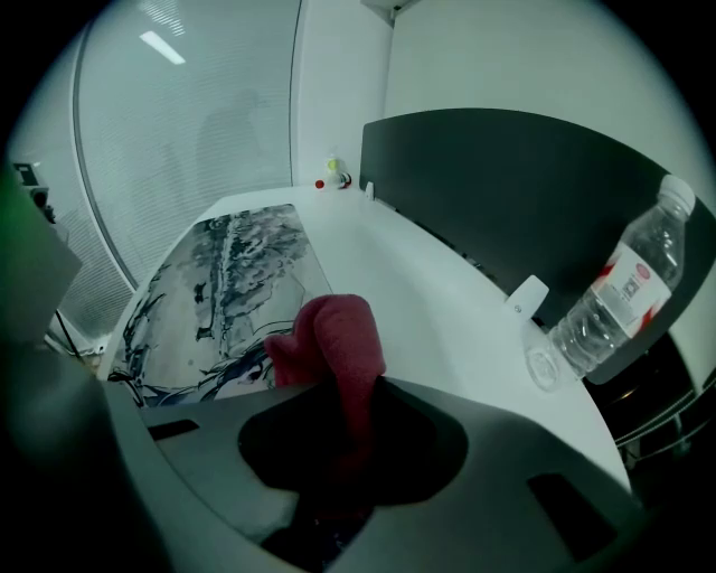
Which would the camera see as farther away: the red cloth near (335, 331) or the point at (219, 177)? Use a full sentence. Looking at the red cloth near (335, 331) and the point at (219, 177), the one further back is the point at (219, 177).
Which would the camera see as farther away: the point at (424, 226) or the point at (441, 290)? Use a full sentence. Looking at the point at (424, 226) and the point at (441, 290), the one further back is the point at (424, 226).
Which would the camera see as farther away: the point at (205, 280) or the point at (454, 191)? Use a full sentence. Looking at the point at (205, 280) and the point at (454, 191), the one further back is the point at (454, 191).
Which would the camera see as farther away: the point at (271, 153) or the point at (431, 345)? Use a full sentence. Looking at the point at (271, 153) and the point at (431, 345), the one further back is the point at (271, 153).
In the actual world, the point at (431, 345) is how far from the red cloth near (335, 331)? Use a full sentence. The distance from the point at (431, 345) to the red cloth near (335, 331) is 10.0 cm.
